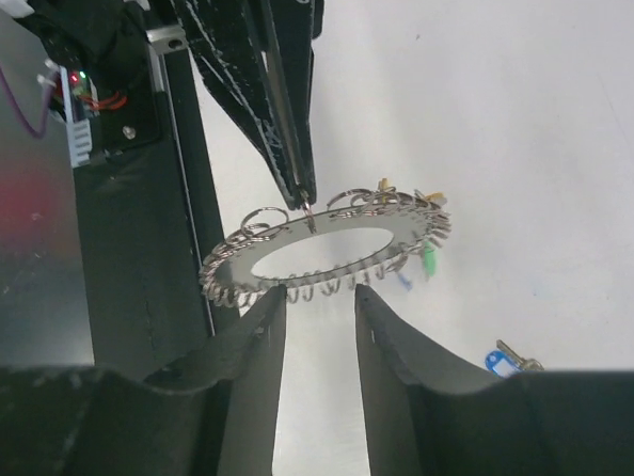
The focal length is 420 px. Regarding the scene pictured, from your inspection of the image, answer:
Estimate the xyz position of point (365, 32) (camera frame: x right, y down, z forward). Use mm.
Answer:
(58, -244, 498)

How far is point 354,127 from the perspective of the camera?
473 millimetres

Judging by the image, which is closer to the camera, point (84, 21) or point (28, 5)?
point (28, 5)

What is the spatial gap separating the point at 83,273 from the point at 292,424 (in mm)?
285

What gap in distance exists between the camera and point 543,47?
470 millimetres

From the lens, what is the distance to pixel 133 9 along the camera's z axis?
507 mm

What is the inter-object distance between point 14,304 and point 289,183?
1.499 feet

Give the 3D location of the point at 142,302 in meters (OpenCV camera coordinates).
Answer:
(-0.190, 0.070, 0.452)

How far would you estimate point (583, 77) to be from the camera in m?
0.458

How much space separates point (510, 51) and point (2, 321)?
0.651 metres

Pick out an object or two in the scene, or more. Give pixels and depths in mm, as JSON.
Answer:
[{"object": "blue key", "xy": [501, 360], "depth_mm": 404}, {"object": "green key", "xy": [429, 264], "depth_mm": 431}]

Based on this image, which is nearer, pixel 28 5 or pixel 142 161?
pixel 28 5

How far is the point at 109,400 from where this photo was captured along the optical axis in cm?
3.3

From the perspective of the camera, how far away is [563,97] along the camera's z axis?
1.494 ft

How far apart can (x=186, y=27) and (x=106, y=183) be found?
15.03 inches

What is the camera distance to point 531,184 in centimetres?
43.8

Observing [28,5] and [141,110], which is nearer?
[28,5]

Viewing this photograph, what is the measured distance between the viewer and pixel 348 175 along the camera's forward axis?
46.2cm
